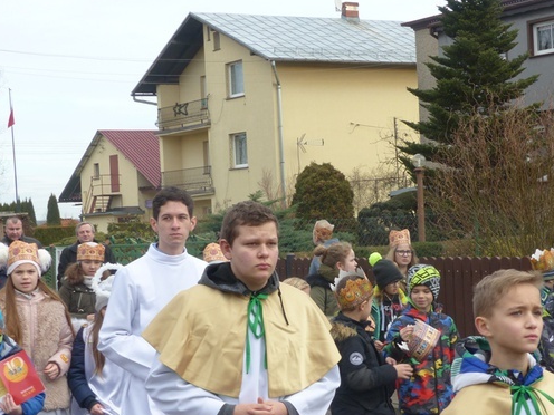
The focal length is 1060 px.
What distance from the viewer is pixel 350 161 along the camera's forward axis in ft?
154

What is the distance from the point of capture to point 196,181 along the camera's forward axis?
51312 mm

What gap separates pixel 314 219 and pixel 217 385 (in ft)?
102

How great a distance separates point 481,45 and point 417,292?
20.7 metres

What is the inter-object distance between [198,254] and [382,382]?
13.4 meters

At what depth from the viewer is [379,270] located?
29.9 feet

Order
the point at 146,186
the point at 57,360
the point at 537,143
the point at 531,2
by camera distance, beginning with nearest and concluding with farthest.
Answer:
the point at 57,360 < the point at 537,143 < the point at 531,2 < the point at 146,186

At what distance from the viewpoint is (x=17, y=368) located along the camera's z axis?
677 cm

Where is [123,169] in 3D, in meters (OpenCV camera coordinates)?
(-8.97, -2.25, 62.40)

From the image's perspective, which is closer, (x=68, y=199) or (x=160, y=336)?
(x=160, y=336)

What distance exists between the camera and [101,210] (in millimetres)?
63325

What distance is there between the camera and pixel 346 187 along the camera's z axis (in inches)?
1455

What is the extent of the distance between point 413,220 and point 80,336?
636 inches

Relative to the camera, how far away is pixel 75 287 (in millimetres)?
9054

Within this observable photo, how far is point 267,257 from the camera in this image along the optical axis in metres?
4.52

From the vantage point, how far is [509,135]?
1823 cm

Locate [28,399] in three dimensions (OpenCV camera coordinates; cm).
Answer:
(-156, 121, 669)

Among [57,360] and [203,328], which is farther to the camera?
[57,360]

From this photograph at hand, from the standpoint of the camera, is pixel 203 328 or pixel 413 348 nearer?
pixel 203 328

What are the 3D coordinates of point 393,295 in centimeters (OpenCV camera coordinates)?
(104, 78, 941)

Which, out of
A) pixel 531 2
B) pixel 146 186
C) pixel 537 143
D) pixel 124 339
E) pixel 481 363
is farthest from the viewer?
pixel 146 186

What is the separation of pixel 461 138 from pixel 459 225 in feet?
9.62

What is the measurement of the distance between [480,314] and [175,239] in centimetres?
277
